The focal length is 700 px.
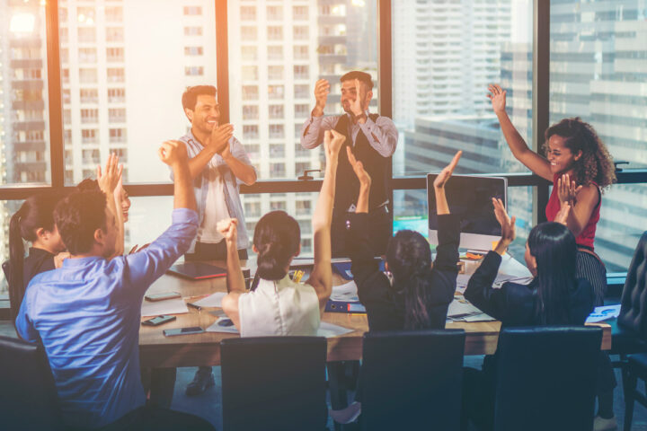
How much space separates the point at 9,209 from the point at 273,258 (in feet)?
12.1

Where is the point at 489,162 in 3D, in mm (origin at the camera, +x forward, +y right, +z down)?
(5582, 1329, -428)

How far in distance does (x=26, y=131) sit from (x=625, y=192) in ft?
15.6

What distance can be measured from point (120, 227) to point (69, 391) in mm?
972

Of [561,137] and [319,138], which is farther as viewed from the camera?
[319,138]

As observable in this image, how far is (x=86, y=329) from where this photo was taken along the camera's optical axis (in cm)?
221

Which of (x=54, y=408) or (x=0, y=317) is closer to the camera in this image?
(x=54, y=408)

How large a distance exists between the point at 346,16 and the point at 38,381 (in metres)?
3.92

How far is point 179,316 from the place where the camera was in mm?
2881

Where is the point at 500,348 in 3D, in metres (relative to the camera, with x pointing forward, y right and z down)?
(2.31, 0.59, 0.44)

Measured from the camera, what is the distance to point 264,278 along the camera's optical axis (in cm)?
238

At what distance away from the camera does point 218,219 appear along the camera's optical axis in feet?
13.8

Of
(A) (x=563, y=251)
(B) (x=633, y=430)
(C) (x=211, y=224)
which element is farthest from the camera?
(C) (x=211, y=224)

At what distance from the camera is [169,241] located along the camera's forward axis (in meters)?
2.38

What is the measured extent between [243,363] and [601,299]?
2015mm

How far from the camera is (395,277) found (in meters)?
2.44

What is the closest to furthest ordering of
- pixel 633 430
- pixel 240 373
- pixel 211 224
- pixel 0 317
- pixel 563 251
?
pixel 240 373 < pixel 563 251 < pixel 633 430 < pixel 211 224 < pixel 0 317

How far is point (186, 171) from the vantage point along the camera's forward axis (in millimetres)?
2529

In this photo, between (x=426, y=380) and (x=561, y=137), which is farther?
(x=561, y=137)

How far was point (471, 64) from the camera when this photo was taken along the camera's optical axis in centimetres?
548

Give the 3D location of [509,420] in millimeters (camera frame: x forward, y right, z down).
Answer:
(2369, 634, 698)

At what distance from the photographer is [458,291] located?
319 cm

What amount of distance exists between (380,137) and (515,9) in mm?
1891
